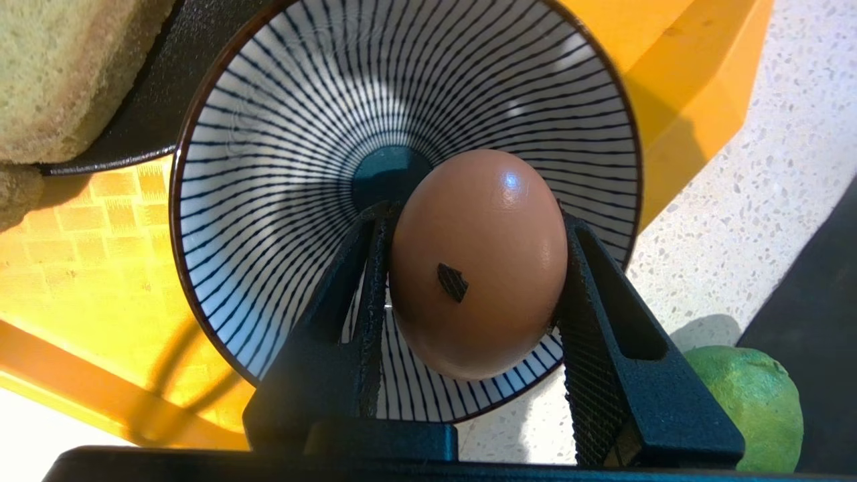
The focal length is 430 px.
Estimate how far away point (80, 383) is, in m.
0.147
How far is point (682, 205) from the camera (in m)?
0.201
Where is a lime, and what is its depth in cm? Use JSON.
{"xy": [752, 402], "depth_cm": 18.4}
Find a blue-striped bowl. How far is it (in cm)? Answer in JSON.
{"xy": [280, 168], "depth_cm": 11.4}
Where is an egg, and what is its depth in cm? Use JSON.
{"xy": [479, 264], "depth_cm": 8.9}
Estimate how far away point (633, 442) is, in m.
0.066
